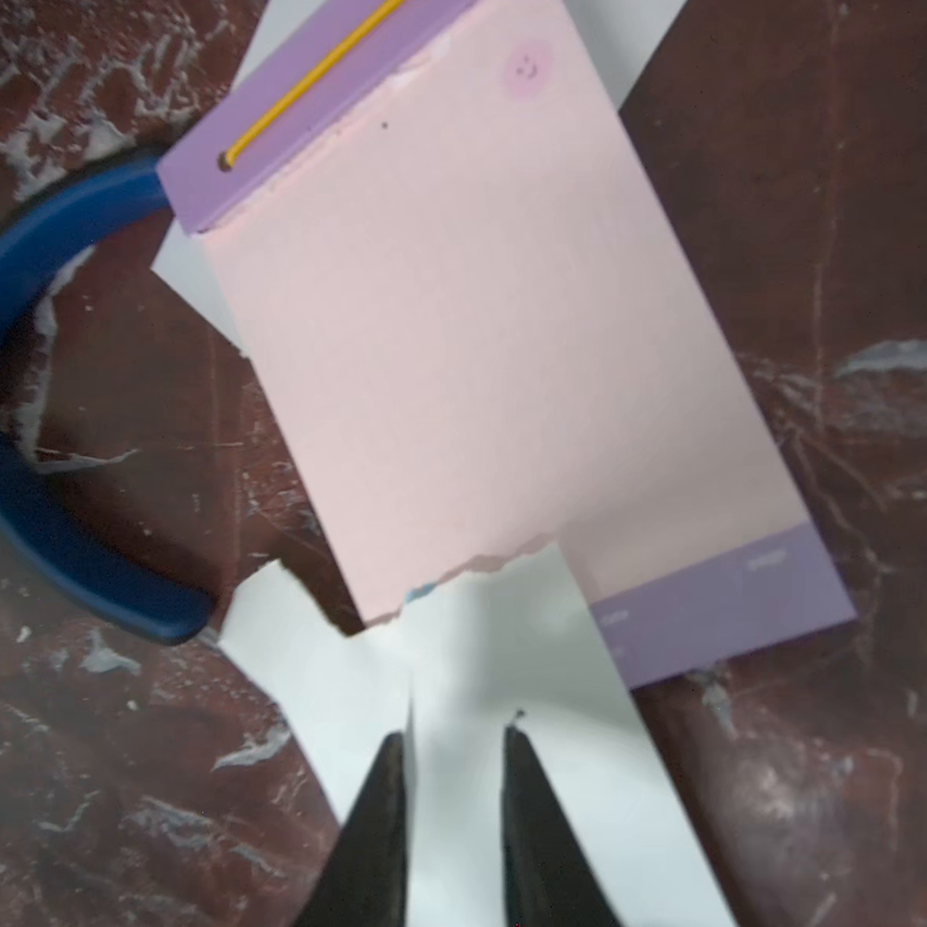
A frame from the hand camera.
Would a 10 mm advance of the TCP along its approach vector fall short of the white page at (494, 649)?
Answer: Yes.
